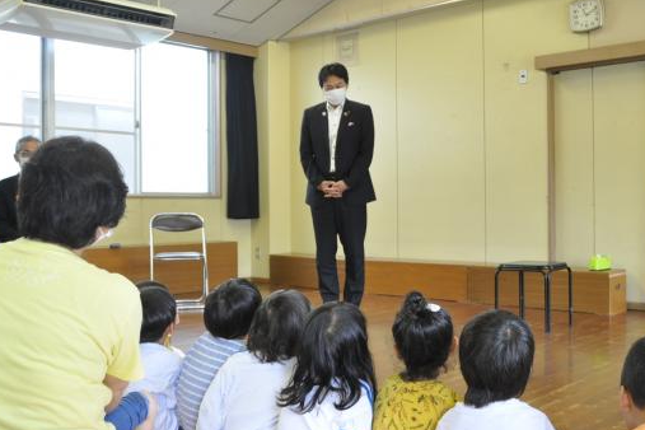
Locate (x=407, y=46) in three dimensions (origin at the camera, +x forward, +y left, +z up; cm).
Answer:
(579, -74, 147)

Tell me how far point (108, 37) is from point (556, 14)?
337cm

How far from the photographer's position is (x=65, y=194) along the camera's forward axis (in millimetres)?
1039

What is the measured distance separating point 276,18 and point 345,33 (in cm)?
66

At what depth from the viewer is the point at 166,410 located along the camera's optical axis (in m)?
2.02

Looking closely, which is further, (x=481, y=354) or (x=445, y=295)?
(x=445, y=295)

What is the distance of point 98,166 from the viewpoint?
1062mm

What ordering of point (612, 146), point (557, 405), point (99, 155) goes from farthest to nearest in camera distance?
point (612, 146)
point (557, 405)
point (99, 155)

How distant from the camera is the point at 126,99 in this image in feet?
19.6

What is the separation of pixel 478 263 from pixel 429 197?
770mm

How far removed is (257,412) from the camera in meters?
1.73

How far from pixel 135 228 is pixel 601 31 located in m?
4.12

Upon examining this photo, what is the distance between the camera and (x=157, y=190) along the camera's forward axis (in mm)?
6191

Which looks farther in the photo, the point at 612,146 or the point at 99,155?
the point at 612,146

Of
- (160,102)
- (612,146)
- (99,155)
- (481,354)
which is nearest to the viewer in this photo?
(99,155)

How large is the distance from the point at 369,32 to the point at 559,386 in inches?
167

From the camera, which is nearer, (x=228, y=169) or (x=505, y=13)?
(x=505, y=13)

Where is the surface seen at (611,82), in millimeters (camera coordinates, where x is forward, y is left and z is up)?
(4680, -2044, 941)

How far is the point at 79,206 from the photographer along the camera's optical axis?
3.43ft

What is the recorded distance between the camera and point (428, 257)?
18.7 ft

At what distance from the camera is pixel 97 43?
17.0ft

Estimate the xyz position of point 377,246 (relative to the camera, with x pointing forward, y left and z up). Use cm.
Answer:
(607, -50, -28)

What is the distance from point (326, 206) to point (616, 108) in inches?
99.3
